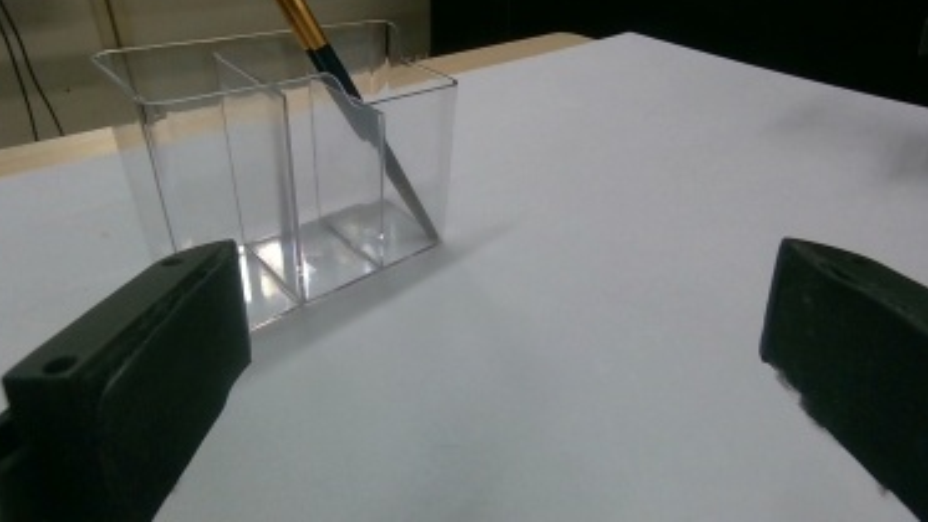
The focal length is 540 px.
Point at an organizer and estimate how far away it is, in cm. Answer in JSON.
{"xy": [257, 152], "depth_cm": 18.5}
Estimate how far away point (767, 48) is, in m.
1.211
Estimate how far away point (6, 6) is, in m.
1.094
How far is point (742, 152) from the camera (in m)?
0.411
